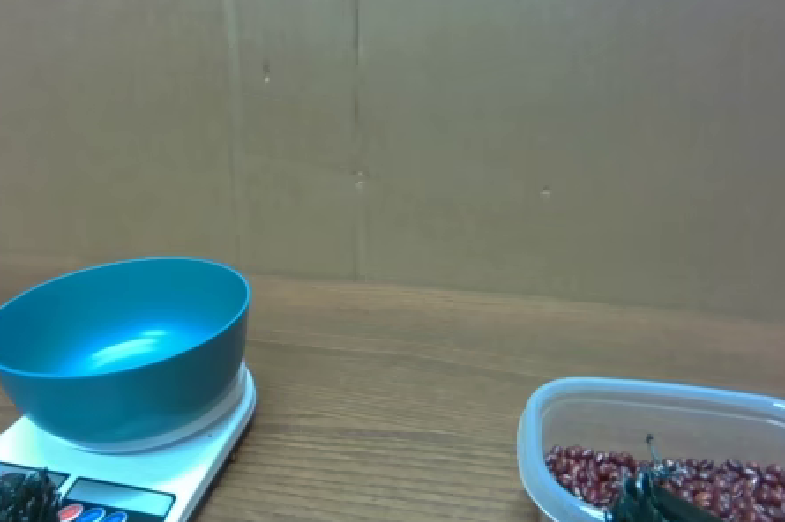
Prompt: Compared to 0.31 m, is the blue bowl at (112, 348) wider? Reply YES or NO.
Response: NO

